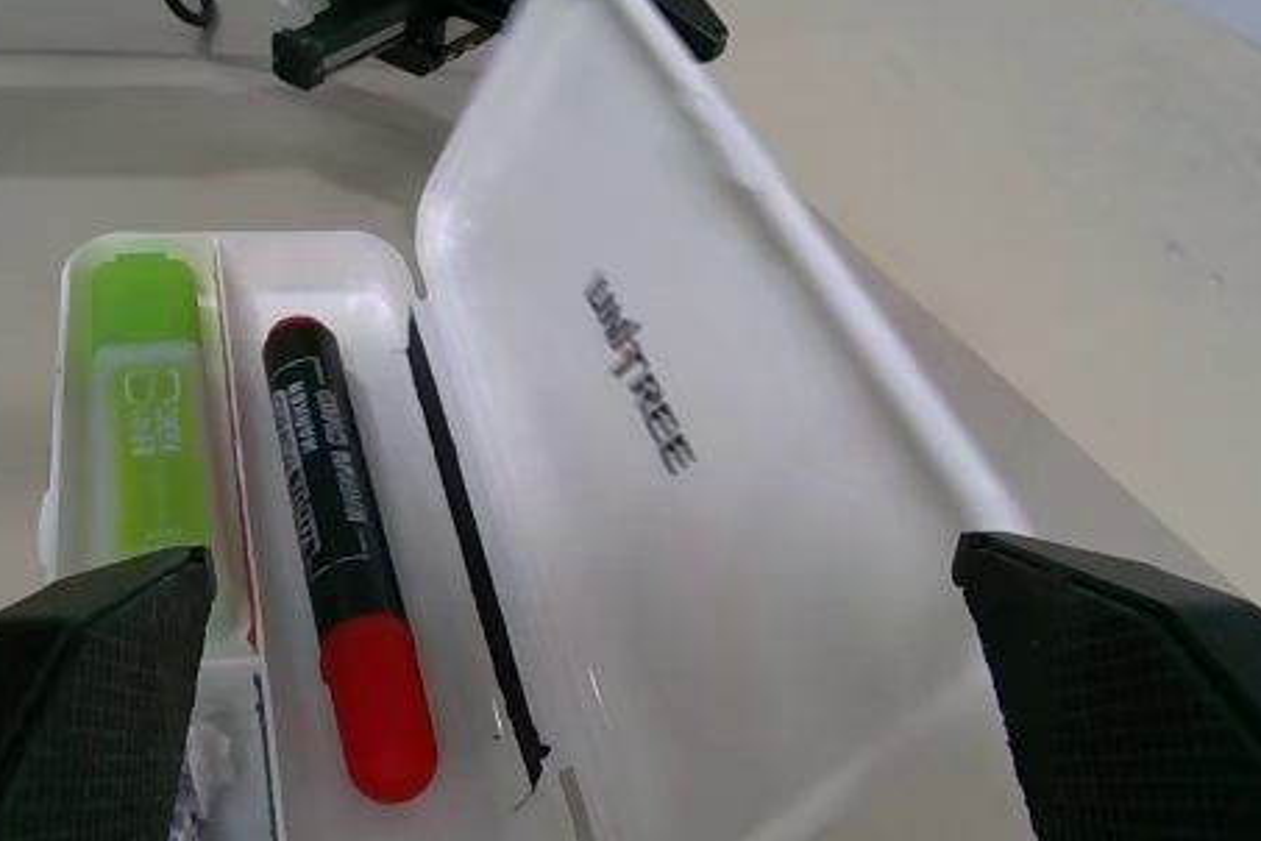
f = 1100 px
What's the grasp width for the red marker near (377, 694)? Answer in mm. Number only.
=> 17
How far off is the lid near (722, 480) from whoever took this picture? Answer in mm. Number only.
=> 170
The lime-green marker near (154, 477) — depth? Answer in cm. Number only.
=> 22.6
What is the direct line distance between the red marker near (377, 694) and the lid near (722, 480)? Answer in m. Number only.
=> 0.077
